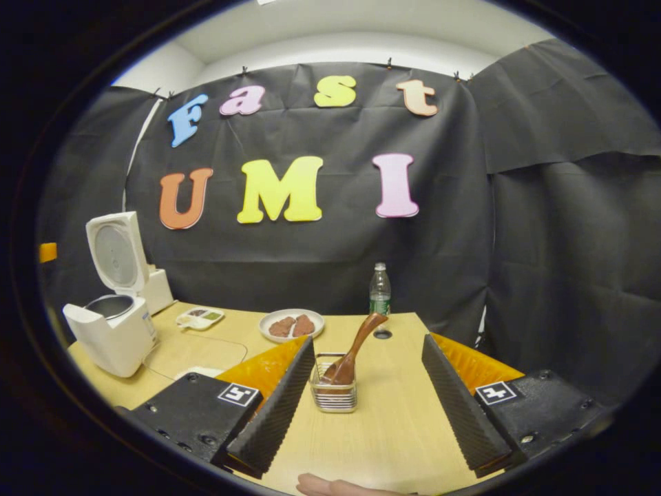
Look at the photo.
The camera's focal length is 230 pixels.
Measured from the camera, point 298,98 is 860 mm away.
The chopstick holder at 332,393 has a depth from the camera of 296 mm.
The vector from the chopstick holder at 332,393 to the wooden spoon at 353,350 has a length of 96 mm.
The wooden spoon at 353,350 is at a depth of 348 mm.
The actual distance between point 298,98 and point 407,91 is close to 557 mm.
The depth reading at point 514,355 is 548 mm.
